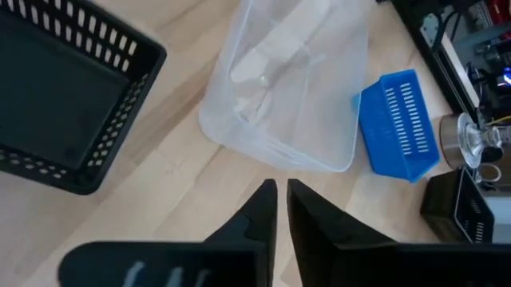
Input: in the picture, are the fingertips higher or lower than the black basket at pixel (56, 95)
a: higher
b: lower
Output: b: lower
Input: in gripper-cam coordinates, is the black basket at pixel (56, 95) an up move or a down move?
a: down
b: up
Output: b: up
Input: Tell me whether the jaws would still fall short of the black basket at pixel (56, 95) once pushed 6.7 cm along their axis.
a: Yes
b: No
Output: a: Yes
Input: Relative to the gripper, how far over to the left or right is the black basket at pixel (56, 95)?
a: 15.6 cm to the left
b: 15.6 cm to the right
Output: a: 15.6 cm to the left
